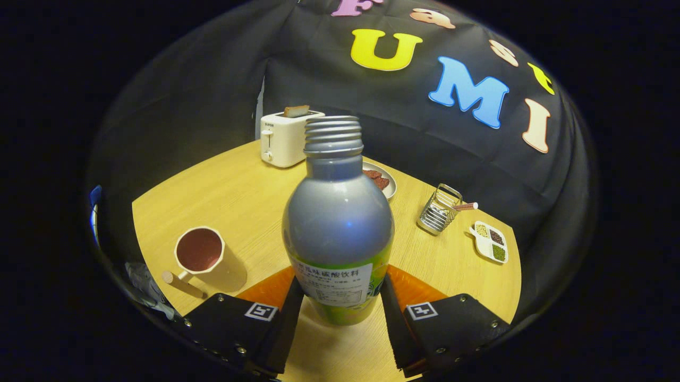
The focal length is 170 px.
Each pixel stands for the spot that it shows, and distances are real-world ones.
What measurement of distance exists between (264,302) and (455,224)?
1.528 ft

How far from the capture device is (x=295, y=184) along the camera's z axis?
0.436m

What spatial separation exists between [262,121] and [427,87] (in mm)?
596

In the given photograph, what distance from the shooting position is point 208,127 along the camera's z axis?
24.89 inches

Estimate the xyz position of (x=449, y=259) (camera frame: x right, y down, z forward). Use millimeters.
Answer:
(223, 148, 298)

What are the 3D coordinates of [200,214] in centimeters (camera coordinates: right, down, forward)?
(-35.1, 4.6, 31.4)

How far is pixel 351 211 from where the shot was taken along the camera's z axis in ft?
0.243

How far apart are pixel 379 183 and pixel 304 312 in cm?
37.6

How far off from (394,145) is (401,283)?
0.665m

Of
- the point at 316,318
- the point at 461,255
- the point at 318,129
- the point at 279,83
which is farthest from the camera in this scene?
the point at 279,83

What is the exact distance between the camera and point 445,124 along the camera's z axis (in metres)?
0.522

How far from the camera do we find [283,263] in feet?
0.827

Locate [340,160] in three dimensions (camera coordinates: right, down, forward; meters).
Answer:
(-0.002, -0.019, 0.075)

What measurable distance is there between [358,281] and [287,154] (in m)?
0.453

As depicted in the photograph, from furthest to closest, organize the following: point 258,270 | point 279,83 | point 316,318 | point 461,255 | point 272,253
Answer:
1. point 279,83
2. point 461,255
3. point 272,253
4. point 258,270
5. point 316,318

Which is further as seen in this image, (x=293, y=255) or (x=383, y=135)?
(x=383, y=135)

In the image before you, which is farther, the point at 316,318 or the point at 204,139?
the point at 204,139

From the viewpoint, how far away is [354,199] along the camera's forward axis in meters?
0.076

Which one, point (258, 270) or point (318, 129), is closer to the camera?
point (318, 129)

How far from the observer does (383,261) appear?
3.47 inches

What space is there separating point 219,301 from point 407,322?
10.2 cm

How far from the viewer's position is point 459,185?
24.24 inches

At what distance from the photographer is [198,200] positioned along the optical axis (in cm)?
35.1
